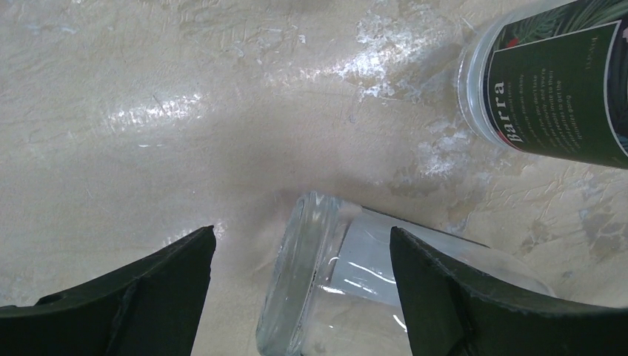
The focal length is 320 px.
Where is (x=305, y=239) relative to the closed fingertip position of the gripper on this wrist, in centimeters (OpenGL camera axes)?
(-0.1, -1.6, -6.7)

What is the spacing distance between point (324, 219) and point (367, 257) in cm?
4.3

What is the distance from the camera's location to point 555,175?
0.803 ft

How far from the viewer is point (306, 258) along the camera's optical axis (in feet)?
0.715

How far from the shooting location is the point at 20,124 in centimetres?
18.8

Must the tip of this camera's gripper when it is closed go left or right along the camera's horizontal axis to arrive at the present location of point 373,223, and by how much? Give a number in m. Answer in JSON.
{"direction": "right", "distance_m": 0.046}

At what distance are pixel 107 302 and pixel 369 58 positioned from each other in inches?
7.51

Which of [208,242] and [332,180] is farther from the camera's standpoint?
[332,180]

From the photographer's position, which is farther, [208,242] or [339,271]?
[339,271]

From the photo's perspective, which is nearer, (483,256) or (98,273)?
(98,273)

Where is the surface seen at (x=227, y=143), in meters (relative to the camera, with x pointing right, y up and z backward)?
(-0.059, 0.024, -0.206)

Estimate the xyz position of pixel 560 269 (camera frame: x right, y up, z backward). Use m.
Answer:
(0.203, -0.074, -0.264)

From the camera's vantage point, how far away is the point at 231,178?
212 millimetres

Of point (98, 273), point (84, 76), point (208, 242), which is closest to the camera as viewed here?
point (208, 242)

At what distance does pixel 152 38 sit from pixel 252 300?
0.606ft

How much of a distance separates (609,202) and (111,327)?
340 millimetres

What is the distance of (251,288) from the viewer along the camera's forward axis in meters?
0.231

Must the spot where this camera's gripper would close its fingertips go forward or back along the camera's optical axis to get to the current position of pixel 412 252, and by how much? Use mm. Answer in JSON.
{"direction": "back", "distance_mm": 35}

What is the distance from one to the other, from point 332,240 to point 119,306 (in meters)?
0.155

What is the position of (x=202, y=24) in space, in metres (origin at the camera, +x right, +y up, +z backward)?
(-0.070, 0.093, -0.190)

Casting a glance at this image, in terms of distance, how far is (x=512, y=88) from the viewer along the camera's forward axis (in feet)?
0.538

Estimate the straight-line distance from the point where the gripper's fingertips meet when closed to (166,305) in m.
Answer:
0.065

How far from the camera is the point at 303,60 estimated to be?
20.2 cm

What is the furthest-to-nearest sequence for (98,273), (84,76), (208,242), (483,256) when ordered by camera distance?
(483,256) > (98,273) > (84,76) > (208,242)

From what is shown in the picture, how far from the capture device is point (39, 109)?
0.187 metres

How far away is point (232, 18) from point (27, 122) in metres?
0.137

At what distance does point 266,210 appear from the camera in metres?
0.220
